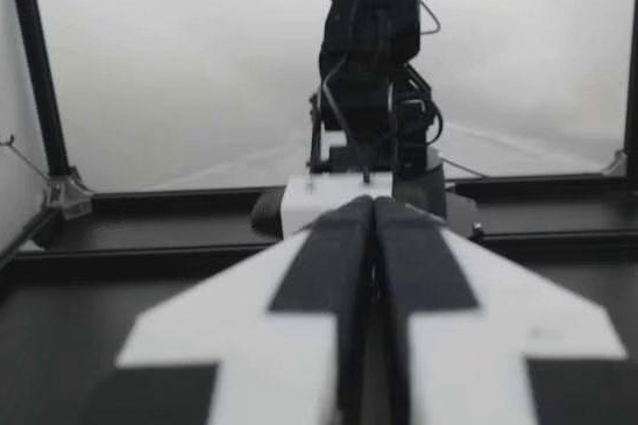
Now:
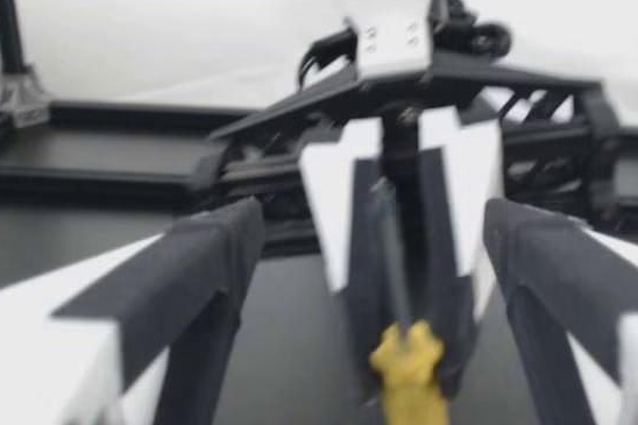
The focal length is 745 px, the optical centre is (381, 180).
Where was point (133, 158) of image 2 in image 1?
[167, 237]
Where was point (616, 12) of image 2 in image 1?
[562, 79]
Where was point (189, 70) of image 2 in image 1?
[206, 159]
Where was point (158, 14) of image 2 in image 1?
[178, 115]
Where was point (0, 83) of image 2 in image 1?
[49, 184]
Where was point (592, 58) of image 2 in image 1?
[547, 119]
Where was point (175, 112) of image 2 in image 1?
[198, 196]
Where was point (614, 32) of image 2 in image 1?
[563, 95]
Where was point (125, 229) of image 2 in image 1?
[168, 294]
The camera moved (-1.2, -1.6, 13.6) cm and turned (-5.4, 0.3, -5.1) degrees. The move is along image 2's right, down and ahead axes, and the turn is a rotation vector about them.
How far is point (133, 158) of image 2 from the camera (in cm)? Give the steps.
Same point in image 1: (167, 237)
Lens distortion: small
Without the rotation = (167, 237) rotated by (5.4, -0.3, 5.1) degrees = (162, 147)
Disparity in x = 162 - 133 = 29 px
Pixels from centre = 162 - 381 = -219 px
Depth = (focal length · move right - pixels from centre · move ahead) / disparity = (745 · (-1.2) - (-219) · 13.6) / 29 = (-894 - (-2978.4)) / 29 = 2084.4 / 29 = 71.9 cm
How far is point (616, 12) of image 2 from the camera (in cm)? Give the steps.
Same point in image 1: (562, 79)
Lens distortion: small
Without the rotation = (562, 79) rotated by (5.4, -0.3, 5.1) degrees = (572, 23)
Disparity in x = 572 - 616 = -44 px
Pixels from centre = 572 - 381 = 191 px
Depth = (focal length · move right - pixels from centre · move ahead) / disparity = (745 · (-1.2) - 191 · 13.6) / (-44) = (-894 - 2597.6) / (-44) = -3491.6 / (-44) = 79.4 cm
